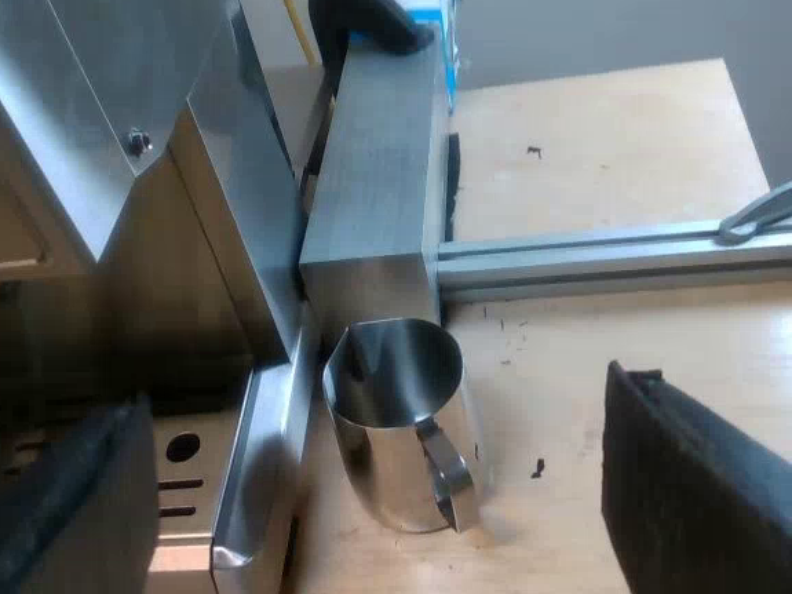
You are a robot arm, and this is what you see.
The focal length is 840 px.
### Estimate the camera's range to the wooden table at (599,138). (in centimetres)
Approximately 64.9 centimetres

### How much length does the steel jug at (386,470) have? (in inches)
Approximately 4.4 inches

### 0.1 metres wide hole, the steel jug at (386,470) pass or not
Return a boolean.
True

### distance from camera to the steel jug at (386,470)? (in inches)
Approximately 16.1 inches

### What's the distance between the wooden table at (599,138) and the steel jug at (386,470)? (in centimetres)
Approximately 35.7 centimetres

